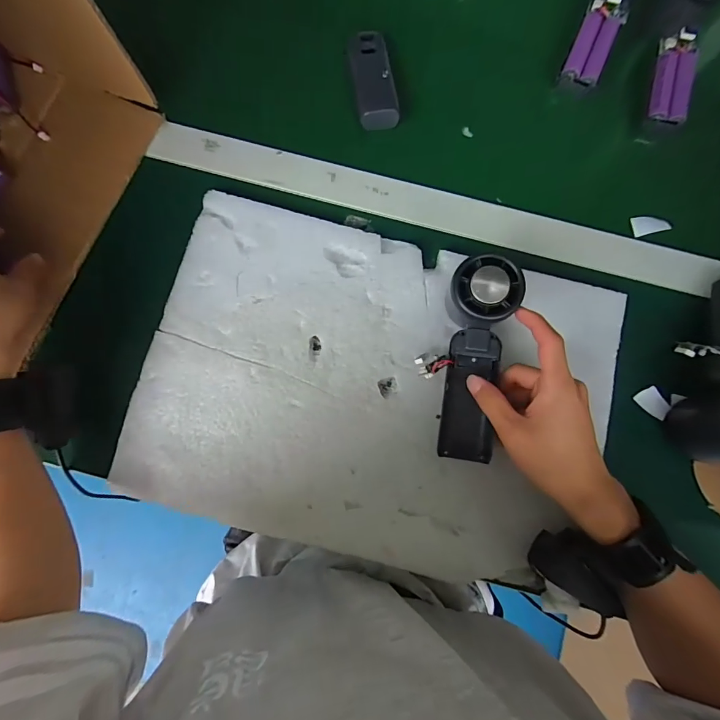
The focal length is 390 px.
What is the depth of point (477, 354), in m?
0.303
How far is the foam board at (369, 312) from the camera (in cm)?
33.6
